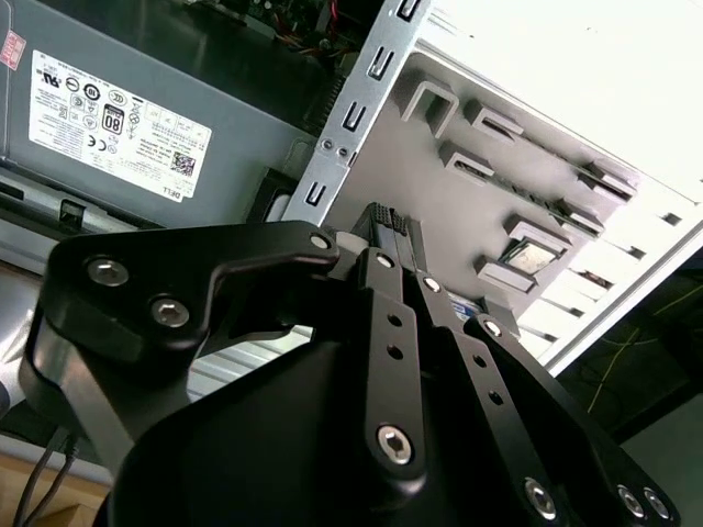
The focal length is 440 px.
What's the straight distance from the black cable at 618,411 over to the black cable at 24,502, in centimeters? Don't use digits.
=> One hundred eighty-seven centimetres.
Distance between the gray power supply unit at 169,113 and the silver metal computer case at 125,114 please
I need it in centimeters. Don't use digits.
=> Two centimetres.
